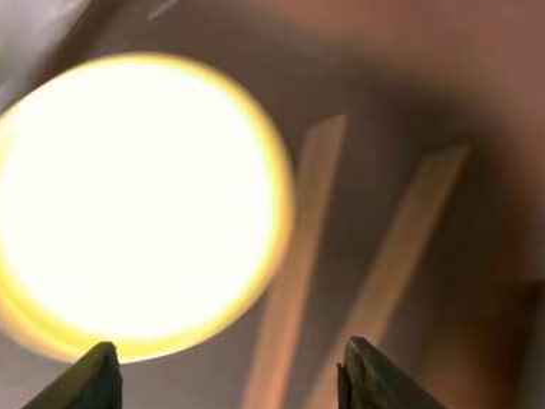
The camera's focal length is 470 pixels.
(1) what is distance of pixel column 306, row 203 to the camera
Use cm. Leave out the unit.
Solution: 29.7
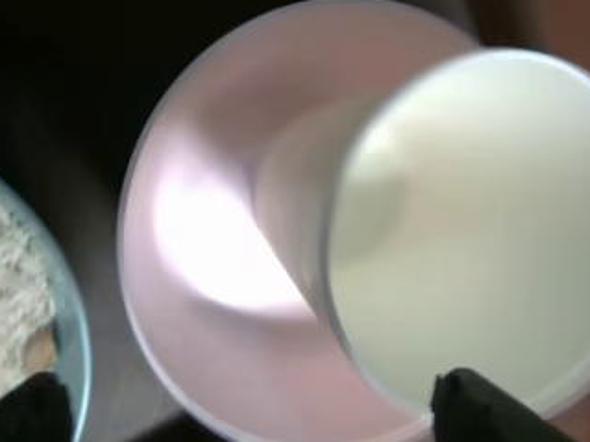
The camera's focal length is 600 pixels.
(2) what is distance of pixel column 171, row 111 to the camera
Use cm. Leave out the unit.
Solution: 13.9
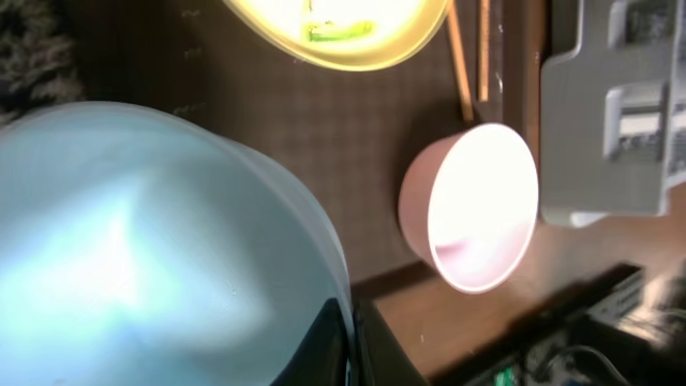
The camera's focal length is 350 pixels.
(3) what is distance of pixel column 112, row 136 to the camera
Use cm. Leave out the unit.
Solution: 10.8
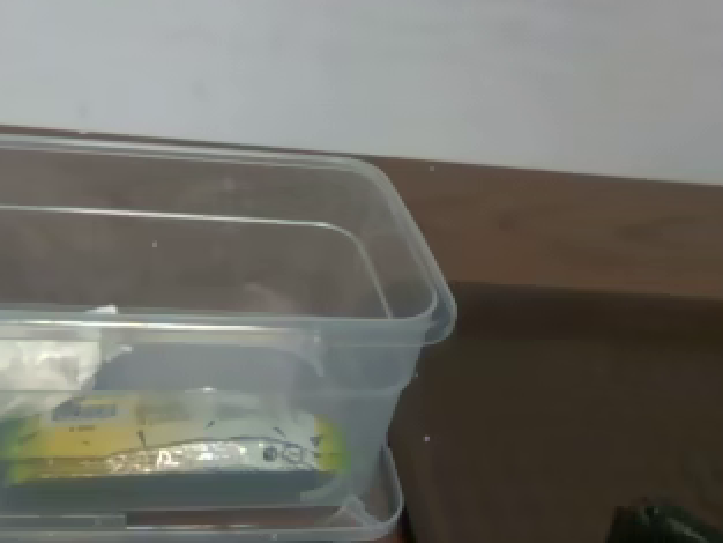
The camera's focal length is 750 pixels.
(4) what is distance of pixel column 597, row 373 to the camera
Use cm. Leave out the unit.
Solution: 42.0
